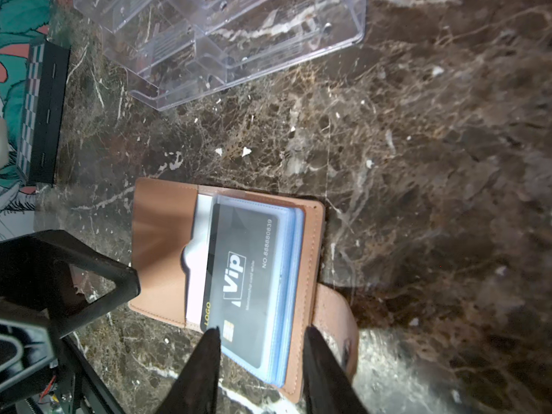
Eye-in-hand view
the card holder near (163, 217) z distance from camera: 20.1 centimetres.
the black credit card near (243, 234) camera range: 16.2 centimetres.
